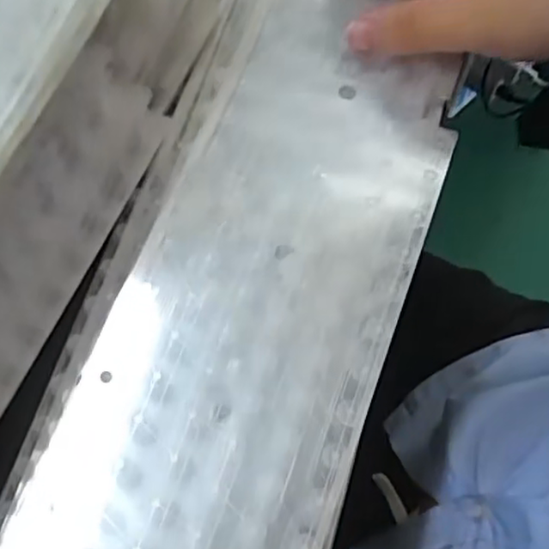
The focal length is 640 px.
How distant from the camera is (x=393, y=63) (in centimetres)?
34.2

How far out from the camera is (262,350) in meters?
0.267

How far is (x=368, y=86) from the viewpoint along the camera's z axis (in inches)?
13.30

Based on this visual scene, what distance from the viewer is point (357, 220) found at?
30.1 cm

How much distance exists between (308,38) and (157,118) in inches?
3.50

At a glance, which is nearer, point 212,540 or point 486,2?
point 212,540

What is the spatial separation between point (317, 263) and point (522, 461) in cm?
17.7

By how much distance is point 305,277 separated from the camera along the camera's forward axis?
0.938 feet

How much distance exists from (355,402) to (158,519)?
0.298 feet

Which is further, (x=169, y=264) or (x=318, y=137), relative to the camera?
(x=318, y=137)

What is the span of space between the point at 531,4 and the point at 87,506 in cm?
27.8

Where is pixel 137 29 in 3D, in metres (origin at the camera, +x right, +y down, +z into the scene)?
(-0.062, -0.104, 0.304)

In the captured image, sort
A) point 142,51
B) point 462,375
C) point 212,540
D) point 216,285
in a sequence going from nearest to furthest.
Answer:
1. point 212,540
2. point 216,285
3. point 142,51
4. point 462,375

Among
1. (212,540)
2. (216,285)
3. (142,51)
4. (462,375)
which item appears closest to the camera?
(212,540)

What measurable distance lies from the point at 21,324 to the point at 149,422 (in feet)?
0.212

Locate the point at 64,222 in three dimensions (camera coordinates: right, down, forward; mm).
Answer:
(-88, -20, 269)

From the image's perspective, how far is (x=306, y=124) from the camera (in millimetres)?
323

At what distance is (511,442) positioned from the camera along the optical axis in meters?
0.383

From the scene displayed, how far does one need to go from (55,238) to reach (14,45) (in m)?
0.077

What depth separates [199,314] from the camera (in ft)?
0.885

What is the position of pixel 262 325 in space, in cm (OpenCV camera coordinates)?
(-0.6, 2.3, 27.2)

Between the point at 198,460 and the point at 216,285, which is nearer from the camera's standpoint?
the point at 198,460

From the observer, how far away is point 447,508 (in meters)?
0.373
